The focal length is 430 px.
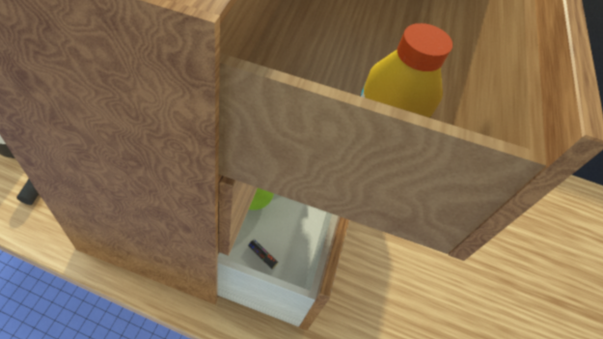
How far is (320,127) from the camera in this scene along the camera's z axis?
0.864ft

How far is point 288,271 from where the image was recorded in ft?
2.07

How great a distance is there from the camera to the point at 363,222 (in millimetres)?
335

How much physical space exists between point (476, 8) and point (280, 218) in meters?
0.39

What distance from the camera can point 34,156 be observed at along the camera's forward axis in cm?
39.3

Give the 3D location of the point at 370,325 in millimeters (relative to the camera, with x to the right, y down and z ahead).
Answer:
(94, 219, 618)

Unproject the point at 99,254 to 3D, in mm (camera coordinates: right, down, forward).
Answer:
(-283, 120, 580)

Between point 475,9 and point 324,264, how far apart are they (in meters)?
0.33

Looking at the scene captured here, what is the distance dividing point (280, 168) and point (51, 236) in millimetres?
472

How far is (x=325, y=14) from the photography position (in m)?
0.47

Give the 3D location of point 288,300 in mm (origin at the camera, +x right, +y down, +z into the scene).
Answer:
(-16, 159, 524)

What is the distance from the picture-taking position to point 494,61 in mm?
349

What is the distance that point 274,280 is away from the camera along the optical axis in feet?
1.64

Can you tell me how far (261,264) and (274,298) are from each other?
0.10 meters

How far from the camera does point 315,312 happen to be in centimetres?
52.2

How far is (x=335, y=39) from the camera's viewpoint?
1.489 feet
